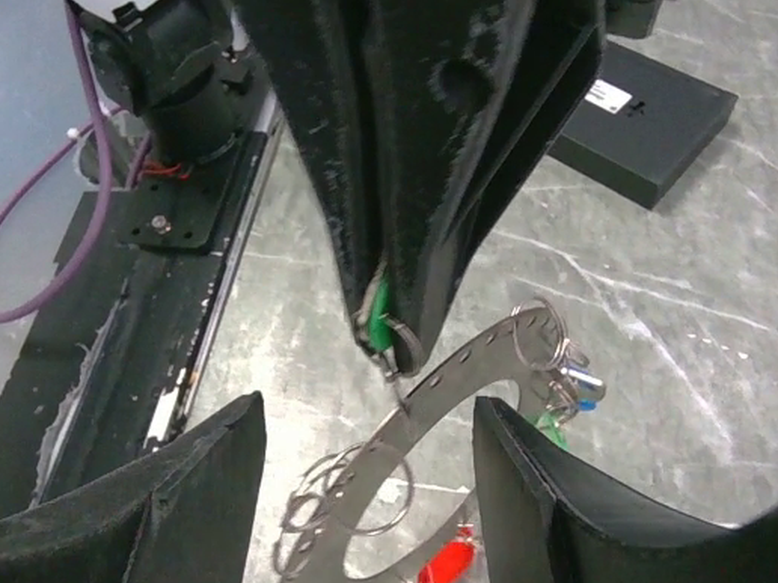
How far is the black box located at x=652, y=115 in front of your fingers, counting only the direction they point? 316 mm
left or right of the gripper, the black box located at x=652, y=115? right
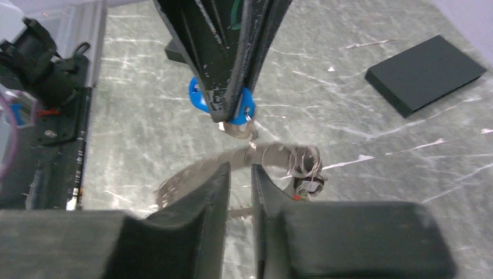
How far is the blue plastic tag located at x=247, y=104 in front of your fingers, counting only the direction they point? 19 mm
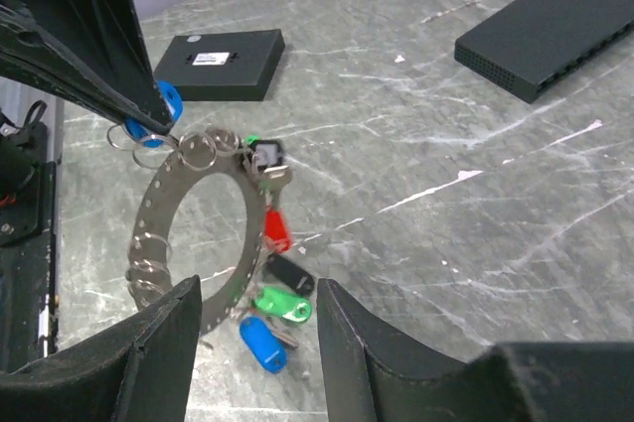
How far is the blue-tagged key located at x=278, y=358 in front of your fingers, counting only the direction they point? 58 mm
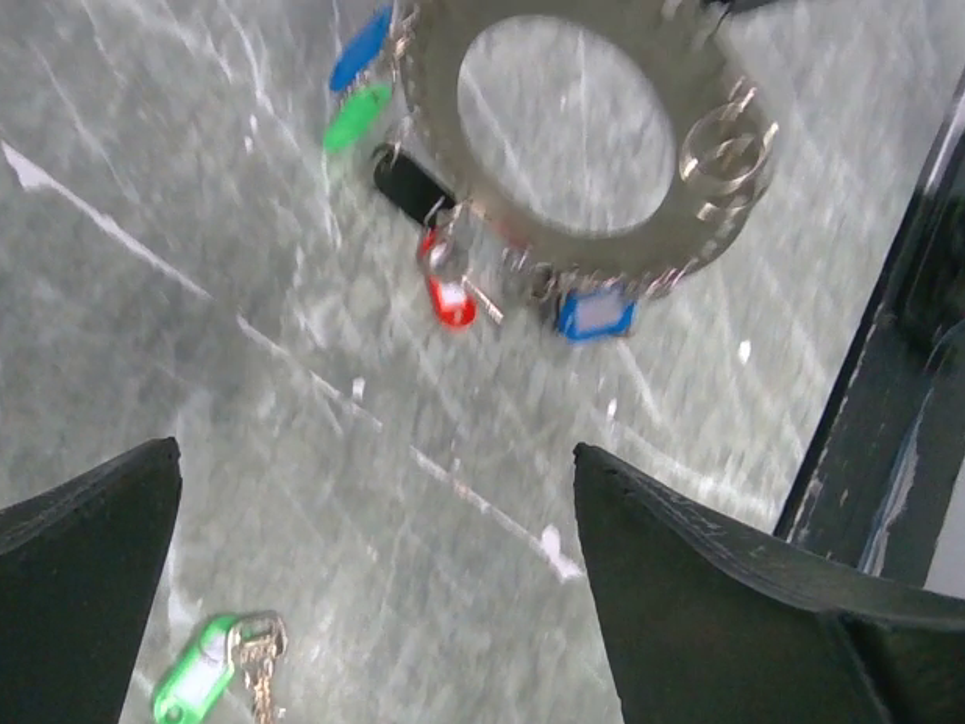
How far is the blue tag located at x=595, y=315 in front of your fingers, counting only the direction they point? 160 mm
